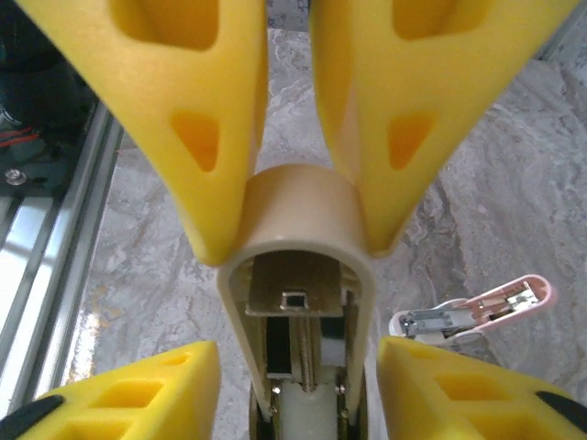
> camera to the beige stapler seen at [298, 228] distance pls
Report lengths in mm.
43 mm
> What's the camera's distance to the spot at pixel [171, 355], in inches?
3.2 in
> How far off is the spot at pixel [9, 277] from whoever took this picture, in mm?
249 mm
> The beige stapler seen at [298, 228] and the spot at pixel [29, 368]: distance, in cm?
25.7 cm
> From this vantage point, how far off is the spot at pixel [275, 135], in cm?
39.1 cm
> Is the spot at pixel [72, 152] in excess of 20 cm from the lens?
yes
